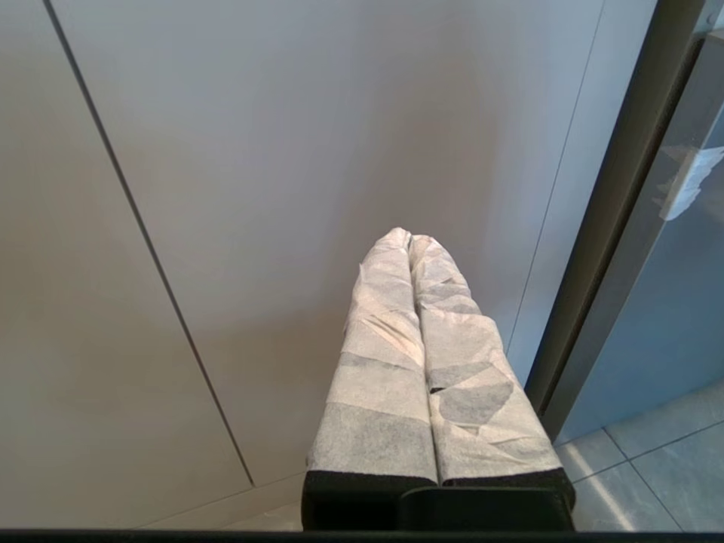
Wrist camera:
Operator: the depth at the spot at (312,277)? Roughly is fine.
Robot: 0.56 metres
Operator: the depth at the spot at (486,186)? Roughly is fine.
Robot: 0.56 metres
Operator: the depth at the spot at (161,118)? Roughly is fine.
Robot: 0.38 metres
